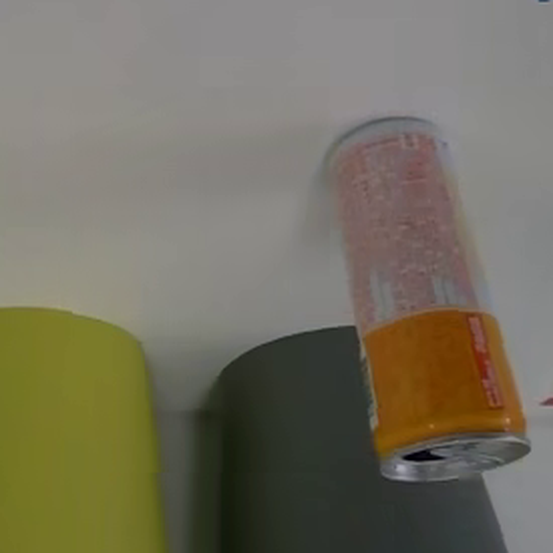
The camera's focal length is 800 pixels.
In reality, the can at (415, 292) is 47 millimeters wide.
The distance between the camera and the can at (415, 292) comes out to 276 millimeters.
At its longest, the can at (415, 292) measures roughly 137 millimeters.
